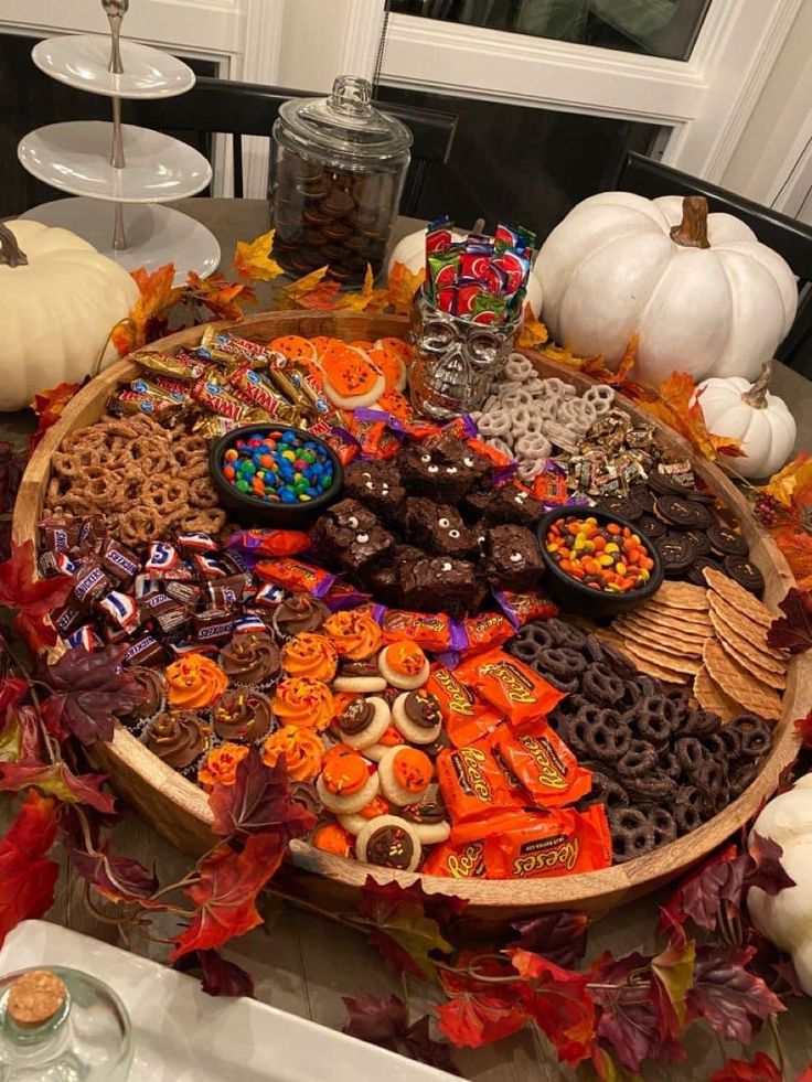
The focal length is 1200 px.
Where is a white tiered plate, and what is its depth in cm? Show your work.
Pixel: (141, 234)
Edges: (33, 207), (218, 256)
Apparent size = sqrt((218 - 33)^2 + (256 - 207)^2) = 191 px
Actual size ≈ 21.8 cm
Depth = focal length * actual size / apparent size = 1200 * 21.8 / 191 = 137.0 cm
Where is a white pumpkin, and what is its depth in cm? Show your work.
Pixel: (664, 287)
Edges: (538, 258), (794, 315)
Apparent size = sqrt((794 - 538)^2 + (315 - 258)^2) = 262 px
Actual size ≈ 29.3 cm
Depth = focal length * actual size / apparent size = 1200 * 29.3 / 262 = 134.2 cm
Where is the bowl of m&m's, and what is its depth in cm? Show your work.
Pixel: (275, 474)
Edges: (209, 462), (340, 485)
Apparent size = sqrt((340 - 209)^2 + (485 - 462)^2) = 133 px
Actual size ≈ 12.3 cm
Depth = focal length * actual size / apparent size = 1200 * 12.3 / 133 = 111.0 cm
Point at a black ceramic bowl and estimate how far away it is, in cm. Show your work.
Pixel: (262, 506)
Edges: (209, 462), (330, 503)
Apparent size = sqrt((330 - 209)^2 + (503 - 462)^2) = 128 px
Actual size ≈ 11.5 cm
Depth = focal length * actual size / apparent size = 1200 * 11.5 / 128 = 107.8 cm
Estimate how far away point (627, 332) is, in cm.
134.6
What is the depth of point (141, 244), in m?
1.356
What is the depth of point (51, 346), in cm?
113.8
